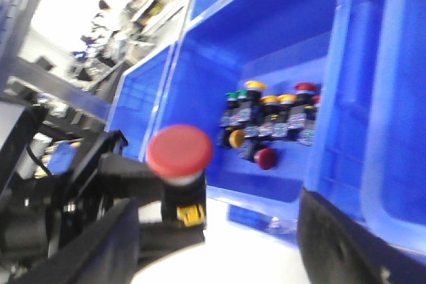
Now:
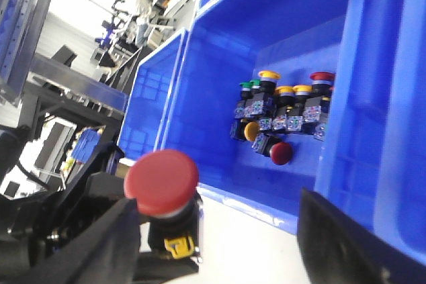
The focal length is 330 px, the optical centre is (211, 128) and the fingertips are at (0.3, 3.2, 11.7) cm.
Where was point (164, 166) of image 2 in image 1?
[182, 137]
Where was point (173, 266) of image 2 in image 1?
[183, 235]
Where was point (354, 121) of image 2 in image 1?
[340, 119]
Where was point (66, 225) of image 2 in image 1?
[81, 197]
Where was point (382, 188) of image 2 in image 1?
[368, 171]
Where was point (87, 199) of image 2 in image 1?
[99, 176]
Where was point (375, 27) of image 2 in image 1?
[359, 37]
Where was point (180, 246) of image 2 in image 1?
[191, 214]
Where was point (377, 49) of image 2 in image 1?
[360, 55]
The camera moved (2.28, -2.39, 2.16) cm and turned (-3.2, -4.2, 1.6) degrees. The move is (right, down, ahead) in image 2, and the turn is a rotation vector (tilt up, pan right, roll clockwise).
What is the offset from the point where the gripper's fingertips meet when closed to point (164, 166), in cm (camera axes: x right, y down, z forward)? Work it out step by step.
Match in image 1: (182, 137)
Lens distortion: small
With the camera's turn undone = (182, 137) rotated by (3.2, 4.2, -1.6) degrees = (206, 119)
Shift in y = 119 − 166 = -47 px
Pixels from centre = 119 − 128 = -9 px
Depth = (focal length × move down − pixels from centre × move ahead) ÷ shift = (330 × (-2.39) − (-9) × 2.16) ÷ (-47) = (-788.7 − (-19.44)) ÷ (-47) = -769.26 ÷ (-47) = 16.4 cm
Right of the camera = (x − centre x) × depth ÷ focal length = (164 − 211) × 16.4 ÷ 330 = -2.3 cm
Down from the camera = (y − centre y) × depth ÷ focal length = (166 − 128) × 16.4 ÷ 330 = 1.9 cm
From the fingertips = (right, down, depth) − fingertips = (-2.3, 1.9, 16.4) − (0.3, 3.2, 11.7) = (-2.6, -1.3, 4.7) cm
Would closing now pinch that exact spot? no
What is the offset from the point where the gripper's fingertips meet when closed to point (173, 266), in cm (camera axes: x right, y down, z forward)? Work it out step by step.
Match in image 1: (183, 235)
Lens distortion: small
With the camera's turn undone = (183, 235) rotated by (3.2, 4.2, -1.6) degrees = (210, 215)
Shift in y = 215 − 266 = -51 px
Pixels from centre = 215 − 128 = 87 px
Depth = (focal length × move down − pixels from centre × move ahead) ÷ shift = (330 × (-2.39) − 87 × 2.16) ÷ (-51) = (-788.7 − 187.92) ÷ (-51) = -976.62 ÷ (-51) = 19.1 cm
Right of the camera = (x − centre x) × depth ÷ focal length = (173 − 211) × 19.1 ÷ 330 = -2.2 cm
Down from the camera = (y − centre y) × depth ÷ focal length = (266 − 128) × 19.1 ÷ 330 = 8.0 cm
From the fingertips = (right, down, depth) − fingertips = (-2.2, 8.0, 19.1) − (0.3, 3.2, 11.7) = (-2.5, 4.8, 7.4) cm
Would closing now pinch that exact spot? no
